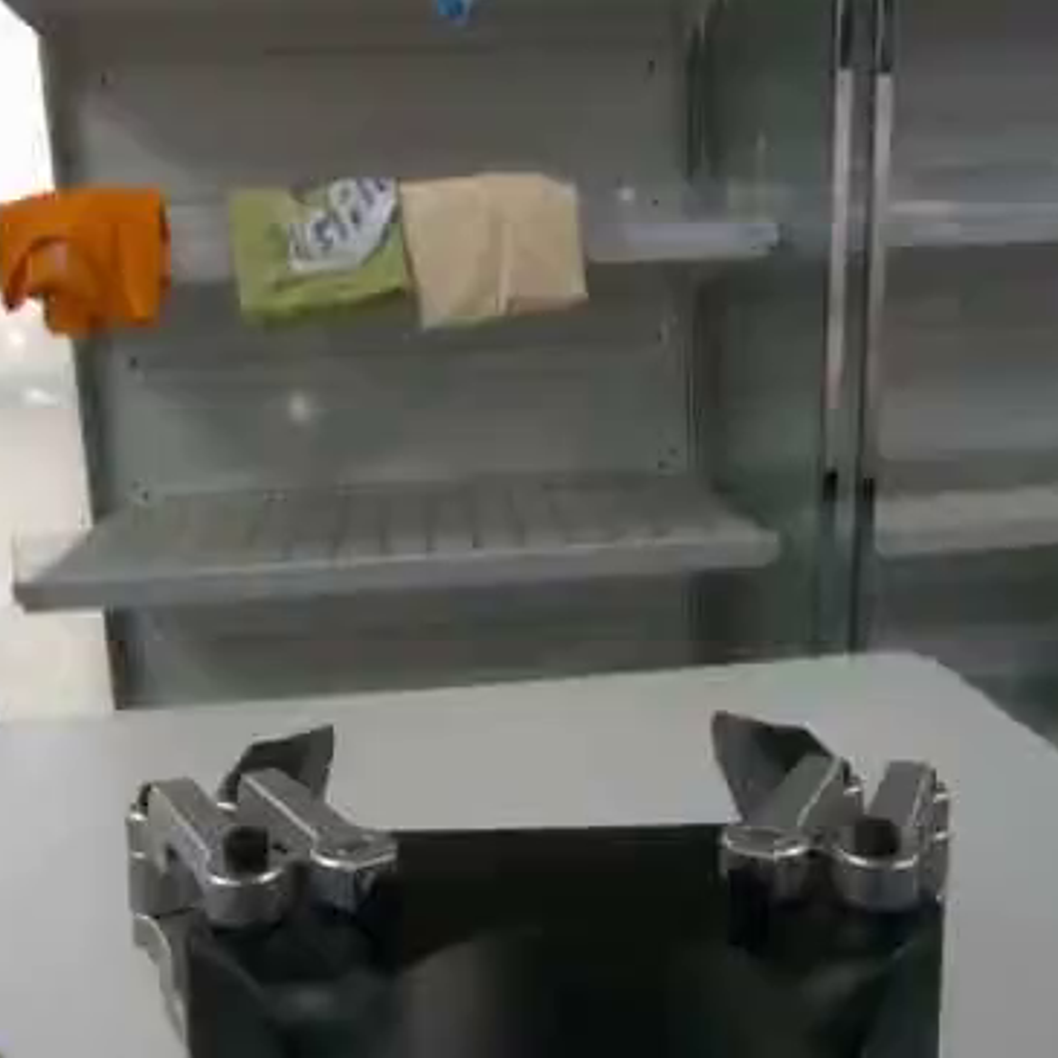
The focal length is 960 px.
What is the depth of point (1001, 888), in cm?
38.3
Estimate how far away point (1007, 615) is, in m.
1.54
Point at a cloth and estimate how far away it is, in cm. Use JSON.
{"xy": [79, 242], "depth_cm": 101.2}
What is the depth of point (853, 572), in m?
1.06
